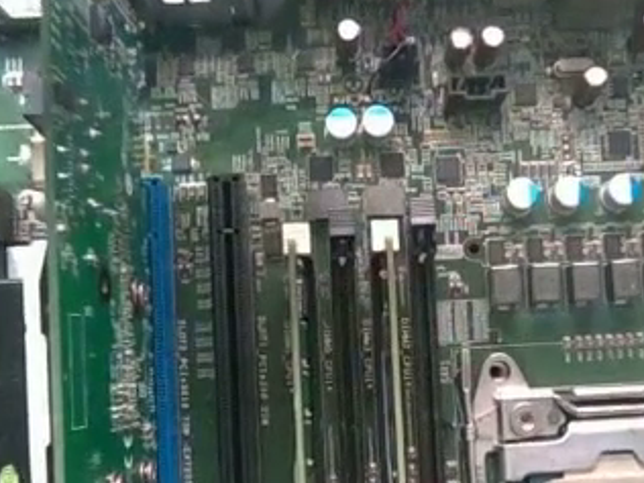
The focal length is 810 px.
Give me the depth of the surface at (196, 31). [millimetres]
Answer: Depth: 225 millimetres.
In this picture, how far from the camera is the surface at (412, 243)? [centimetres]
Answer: It's roughly 20 centimetres from the lens.
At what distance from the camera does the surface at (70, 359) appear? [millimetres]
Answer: 146 millimetres.
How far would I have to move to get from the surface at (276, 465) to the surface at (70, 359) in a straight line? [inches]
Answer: Somewhere around 3 inches.
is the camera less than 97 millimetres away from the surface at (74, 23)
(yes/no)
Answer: No
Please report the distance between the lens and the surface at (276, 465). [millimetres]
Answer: Roughly 204 millimetres from the viewpoint.
